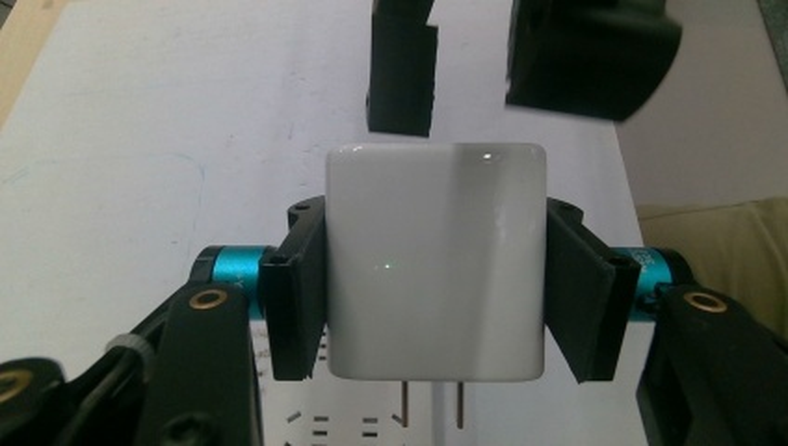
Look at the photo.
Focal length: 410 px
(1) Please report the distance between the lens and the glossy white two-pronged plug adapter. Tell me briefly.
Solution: 0.079 metres.
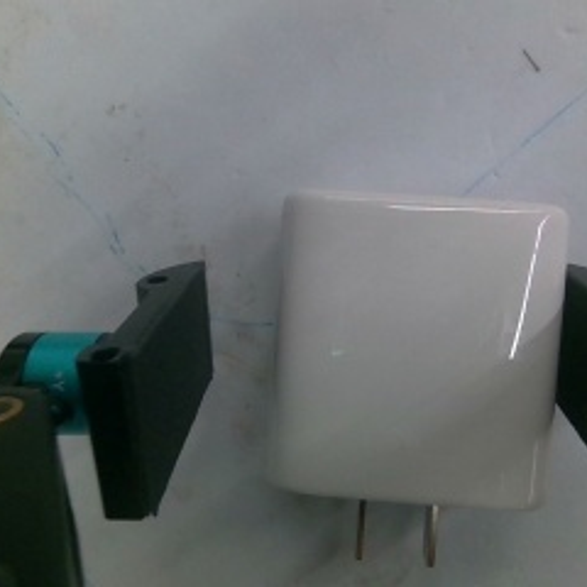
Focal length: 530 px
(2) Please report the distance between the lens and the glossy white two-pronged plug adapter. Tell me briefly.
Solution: 0.083 metres.
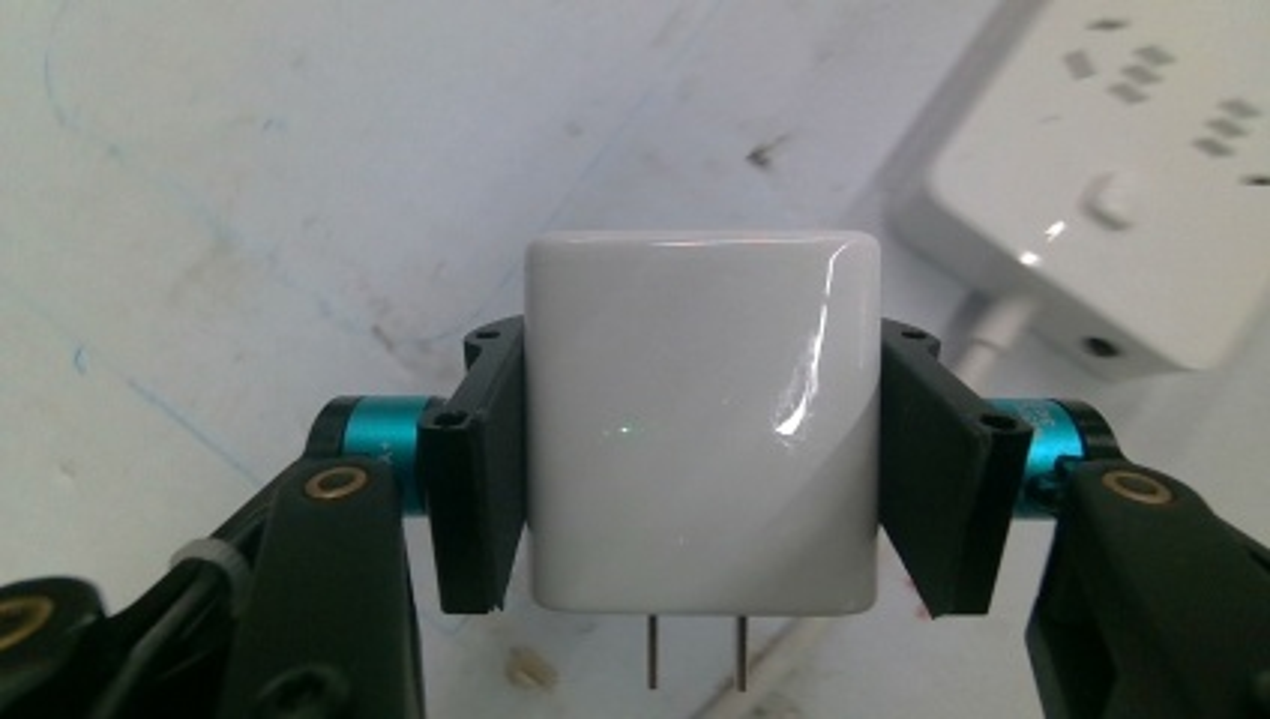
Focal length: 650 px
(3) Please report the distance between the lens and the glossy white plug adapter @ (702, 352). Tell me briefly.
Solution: 0.088 metres.
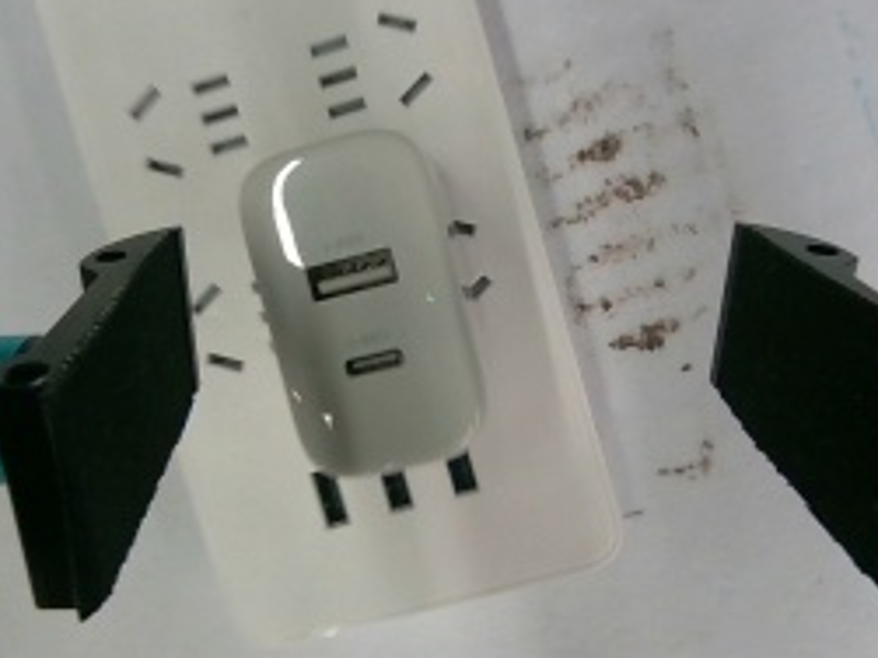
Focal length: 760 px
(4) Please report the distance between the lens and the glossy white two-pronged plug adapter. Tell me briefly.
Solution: 0.138 metres.
